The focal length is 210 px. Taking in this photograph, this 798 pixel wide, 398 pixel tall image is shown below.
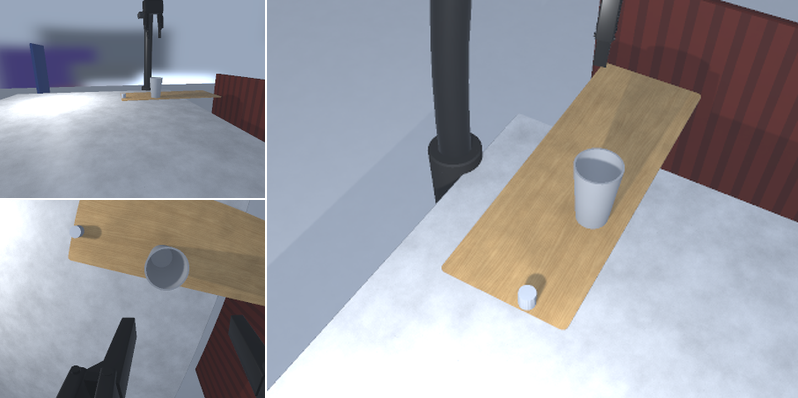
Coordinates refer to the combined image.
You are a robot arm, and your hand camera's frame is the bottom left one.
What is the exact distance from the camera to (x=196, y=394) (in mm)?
1429

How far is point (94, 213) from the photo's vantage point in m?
0.402

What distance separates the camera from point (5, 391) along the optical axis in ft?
2.082

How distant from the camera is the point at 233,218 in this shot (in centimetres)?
38.6

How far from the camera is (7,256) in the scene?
1.471ft

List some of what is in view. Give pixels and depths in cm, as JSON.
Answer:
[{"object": "cup", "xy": [166, 268], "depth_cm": 42.0}, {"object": "cap", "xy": [76, 231], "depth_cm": 39.4}]

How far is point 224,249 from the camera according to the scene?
413mm
